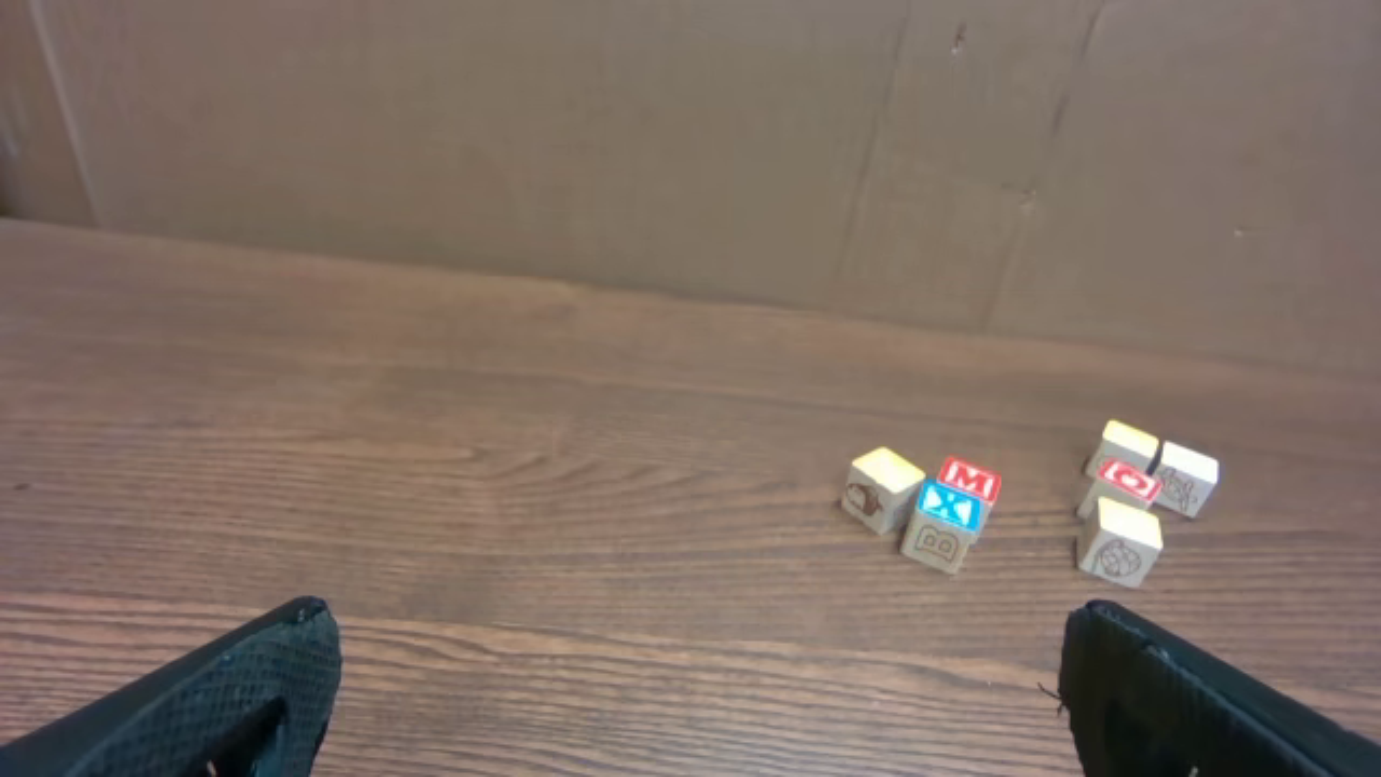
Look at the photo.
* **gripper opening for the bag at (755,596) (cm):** Not in the image.
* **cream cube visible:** YES.
